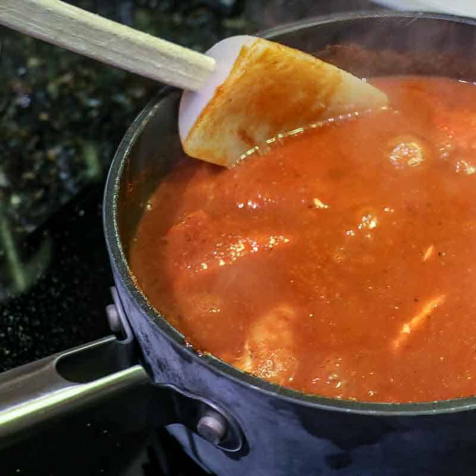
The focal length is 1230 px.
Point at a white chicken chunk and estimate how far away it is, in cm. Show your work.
Position in the image: (271, 346)
Opposite edges: (263, 378), (281, 304)
Size in pixels = √((281 − 263)² + (378 − 304)²) = 76 px
Actual size ≈ 2.8 cm
Depth = focal length × actual size ÷ size in pixels = 1230 × 2.8 ÷ 76 = 45.3 cm
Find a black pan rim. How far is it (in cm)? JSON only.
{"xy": [441, 404], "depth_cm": 39.0}
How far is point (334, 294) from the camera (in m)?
0.483
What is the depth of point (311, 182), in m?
0.538
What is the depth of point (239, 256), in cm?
50.4
